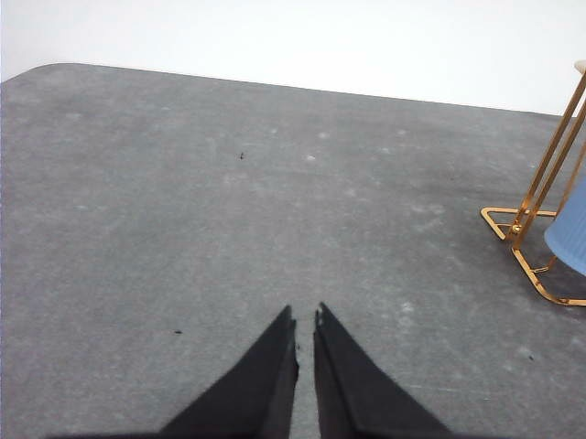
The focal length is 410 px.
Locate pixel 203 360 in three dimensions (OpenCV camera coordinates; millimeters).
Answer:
(-58, 81, 239)

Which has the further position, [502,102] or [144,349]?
[502,102]

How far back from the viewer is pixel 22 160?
0.41 m

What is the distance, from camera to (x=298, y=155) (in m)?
0.48

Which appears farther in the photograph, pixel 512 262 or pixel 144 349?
pixel 512 262

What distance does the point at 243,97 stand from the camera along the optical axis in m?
0.64

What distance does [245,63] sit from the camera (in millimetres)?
692

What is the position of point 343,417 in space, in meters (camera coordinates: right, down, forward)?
(0.007, 0.035, 0.074)

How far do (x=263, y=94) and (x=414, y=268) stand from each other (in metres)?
0.43

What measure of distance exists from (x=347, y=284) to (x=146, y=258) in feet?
0.49

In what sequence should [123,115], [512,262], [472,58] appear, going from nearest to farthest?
1. [512,262]
2. [123,115]
3. [472,58]

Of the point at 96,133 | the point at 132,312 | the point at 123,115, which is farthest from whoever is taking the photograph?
the point at 123,115

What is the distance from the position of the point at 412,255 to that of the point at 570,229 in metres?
0.11

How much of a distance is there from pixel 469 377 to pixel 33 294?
10.83 inches

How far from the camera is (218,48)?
681 mm

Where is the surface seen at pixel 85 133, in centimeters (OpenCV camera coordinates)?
(-24.7, -9.6, 47.1)

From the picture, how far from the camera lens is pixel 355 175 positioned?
1.501ft

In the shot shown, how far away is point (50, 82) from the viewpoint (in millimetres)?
602

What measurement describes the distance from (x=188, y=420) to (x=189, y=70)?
27.99 inches

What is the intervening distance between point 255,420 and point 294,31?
0.68 m

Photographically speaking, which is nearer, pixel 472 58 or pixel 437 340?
pixel 437 340

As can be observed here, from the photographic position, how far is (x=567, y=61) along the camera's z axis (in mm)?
685

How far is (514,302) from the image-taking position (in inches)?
12.23
